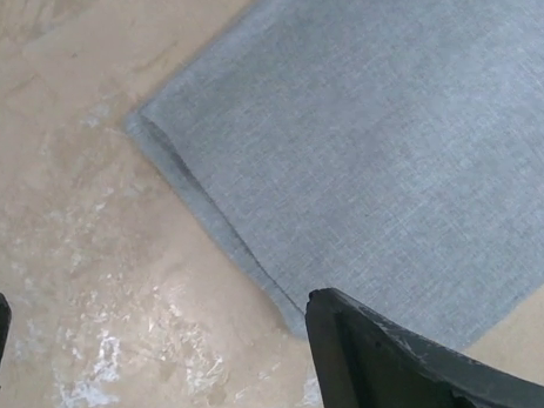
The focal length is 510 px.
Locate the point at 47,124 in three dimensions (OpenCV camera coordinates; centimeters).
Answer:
(-14.9, -5.4, 31.9)

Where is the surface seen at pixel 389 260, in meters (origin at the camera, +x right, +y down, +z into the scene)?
(0.073, 0.036, 0.337)

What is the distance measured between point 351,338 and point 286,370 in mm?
217

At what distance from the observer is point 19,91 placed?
317 mm

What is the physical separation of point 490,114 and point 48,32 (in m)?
0.290

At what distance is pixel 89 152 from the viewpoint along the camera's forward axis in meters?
0.321

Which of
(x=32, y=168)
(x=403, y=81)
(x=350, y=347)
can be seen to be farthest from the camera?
(x=403, y=81)

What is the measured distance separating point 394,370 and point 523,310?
278 mm

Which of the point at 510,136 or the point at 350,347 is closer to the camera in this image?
the point at 350,347

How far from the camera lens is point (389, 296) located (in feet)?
1.102

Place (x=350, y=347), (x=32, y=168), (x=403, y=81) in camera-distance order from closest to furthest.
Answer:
1. (x=350, y=347)
2. (x=32, y=168)
3. (x=403, y=81)

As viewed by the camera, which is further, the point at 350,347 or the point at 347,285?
the point at 347,285

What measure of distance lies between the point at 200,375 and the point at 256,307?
2.30 inches

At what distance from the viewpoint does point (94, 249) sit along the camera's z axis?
321 millimetres

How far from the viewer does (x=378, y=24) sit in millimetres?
337

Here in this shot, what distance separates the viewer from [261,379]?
12.97 inches

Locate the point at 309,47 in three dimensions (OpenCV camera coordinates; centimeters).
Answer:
(2.3, -10.0, 33.3)

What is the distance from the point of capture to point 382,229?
1.104ft

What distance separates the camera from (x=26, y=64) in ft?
1.044

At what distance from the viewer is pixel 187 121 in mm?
326

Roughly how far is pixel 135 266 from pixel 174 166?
2.77 inches

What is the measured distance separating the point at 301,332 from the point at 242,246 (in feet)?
0.220

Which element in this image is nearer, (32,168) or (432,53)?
(32,168)
